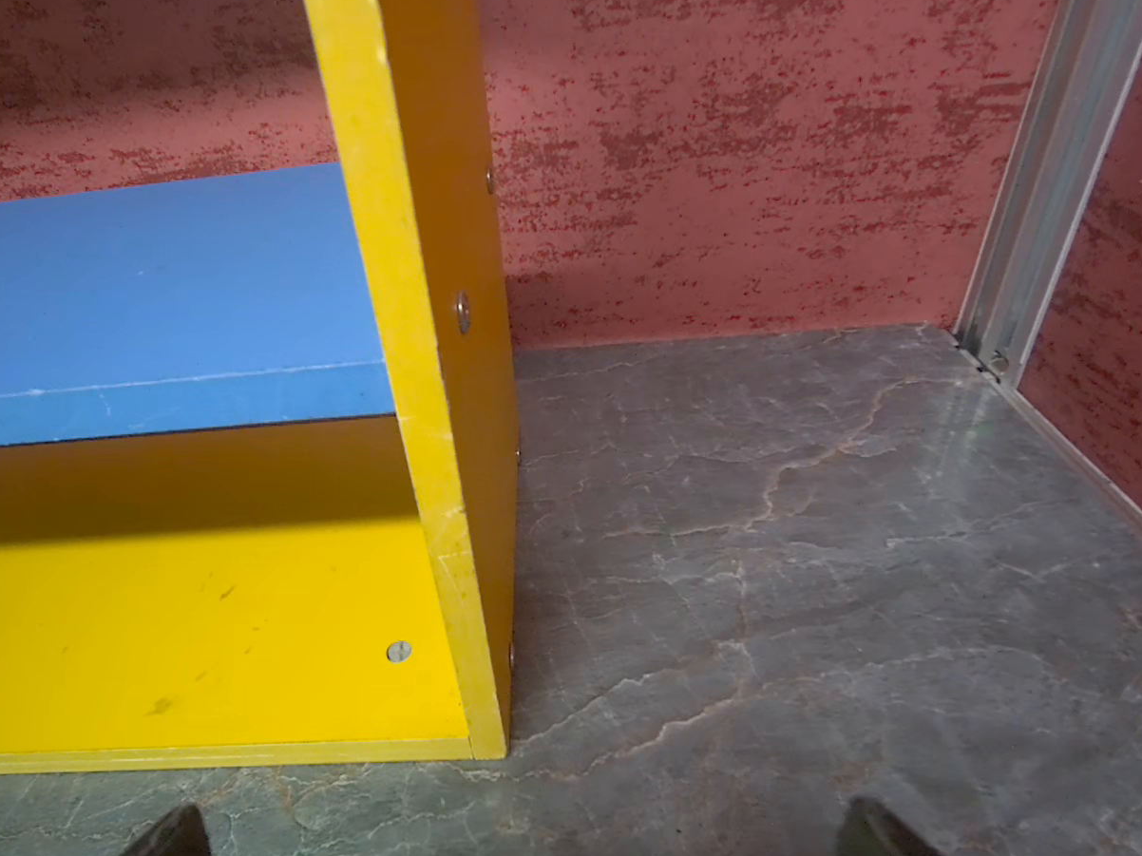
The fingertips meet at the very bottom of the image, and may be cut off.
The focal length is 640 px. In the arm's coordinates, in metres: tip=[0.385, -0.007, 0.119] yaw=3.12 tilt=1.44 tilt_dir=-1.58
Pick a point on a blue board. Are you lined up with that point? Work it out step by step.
Blue board: at (171, 307)
Where the gripper would land if lowered vertically: below the image
Offset right in the image ≈ -0.087 m
Offset up in the image ≈ 0.120 m
Image right, in the arm's axes = (cos(yaw), sin(yaw)) = (cos(3.12), sin(3.12)) = (-1.000, 0.022)
Image up, in the arm's axes = (-sin(yaw), cos(yaw)) = (-0.022, -1.000)
Move = offset right × image right + offset up × image up = -0.087 × (-1.000, 0.022) + 0.120 × (-0.022, -1.000) = (0.084, -0.122) m
Goal = tip + move = (0.385, -0.007) + (0.084, -0.122) = (0.469, -0.129) m
Length of the move = √(0.084² + (-0.122)²) = 0.148 m
Lined up (within 0.02 m)? 0.148 ≥ 0.02, so no
